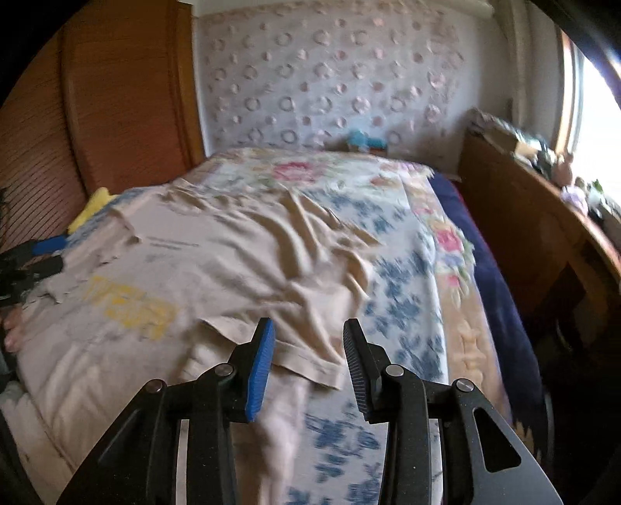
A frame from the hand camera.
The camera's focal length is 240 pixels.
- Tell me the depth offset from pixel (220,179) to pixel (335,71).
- 0.43 metres
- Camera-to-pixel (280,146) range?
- 2.03 metres
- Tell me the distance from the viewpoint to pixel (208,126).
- 1.98 metres
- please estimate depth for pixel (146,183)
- 0.99 metres
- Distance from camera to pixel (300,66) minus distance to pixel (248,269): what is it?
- 1.27 metres
